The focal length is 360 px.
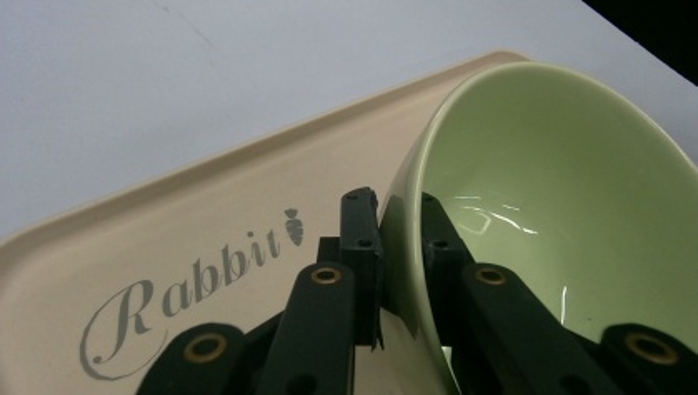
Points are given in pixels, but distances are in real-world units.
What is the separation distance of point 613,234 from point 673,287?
0.023m

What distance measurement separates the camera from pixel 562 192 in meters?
0.131

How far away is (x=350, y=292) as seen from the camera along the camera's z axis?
0.066 meters

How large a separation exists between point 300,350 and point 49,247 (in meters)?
0.146

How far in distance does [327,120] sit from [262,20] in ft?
0.347

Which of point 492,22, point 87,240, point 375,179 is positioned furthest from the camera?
point 492,22

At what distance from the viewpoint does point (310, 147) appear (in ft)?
0.681

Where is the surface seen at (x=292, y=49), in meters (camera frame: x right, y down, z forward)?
(-0.039, -0.103, 0.251)

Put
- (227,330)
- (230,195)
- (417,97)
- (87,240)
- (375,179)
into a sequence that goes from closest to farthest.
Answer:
(227,330) → (87,240) → (230,195) → (375,179) → (417,97)

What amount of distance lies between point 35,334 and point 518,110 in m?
0.185

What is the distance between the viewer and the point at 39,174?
0.536ft

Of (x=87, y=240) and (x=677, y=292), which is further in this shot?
(x=87, y=240)

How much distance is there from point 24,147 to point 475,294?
0.678 feet

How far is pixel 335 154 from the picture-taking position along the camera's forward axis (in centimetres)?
21.0

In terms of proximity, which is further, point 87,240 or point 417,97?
point 417,97

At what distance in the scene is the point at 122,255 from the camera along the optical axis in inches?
6.01

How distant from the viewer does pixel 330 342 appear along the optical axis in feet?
0.179

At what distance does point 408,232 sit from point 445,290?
0.046 feet

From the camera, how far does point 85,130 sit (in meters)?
0.180

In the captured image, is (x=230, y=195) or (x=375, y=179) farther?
(x=375, y=179)

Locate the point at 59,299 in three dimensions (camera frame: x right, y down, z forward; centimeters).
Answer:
(-11.2, 3.9, 13.9)

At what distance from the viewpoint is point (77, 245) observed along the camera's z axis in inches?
5.90

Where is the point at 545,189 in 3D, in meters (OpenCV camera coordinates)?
(0.073, -0.003, 0.134)
